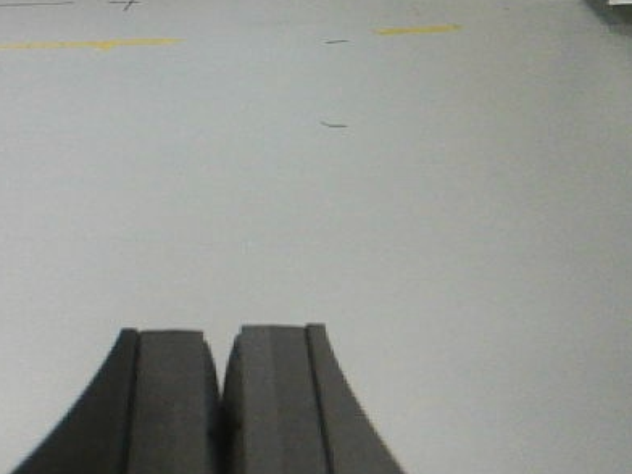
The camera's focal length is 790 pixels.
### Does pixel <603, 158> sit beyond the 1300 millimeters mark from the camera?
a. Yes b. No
a

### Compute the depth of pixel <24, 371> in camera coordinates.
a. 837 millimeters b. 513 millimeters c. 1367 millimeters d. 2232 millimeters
c

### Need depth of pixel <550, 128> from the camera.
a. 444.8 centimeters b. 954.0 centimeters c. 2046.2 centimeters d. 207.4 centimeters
d

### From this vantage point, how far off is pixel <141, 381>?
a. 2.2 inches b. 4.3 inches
b

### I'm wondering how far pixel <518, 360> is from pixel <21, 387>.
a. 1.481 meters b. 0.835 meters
b

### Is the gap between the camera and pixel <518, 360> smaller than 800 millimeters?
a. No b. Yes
a

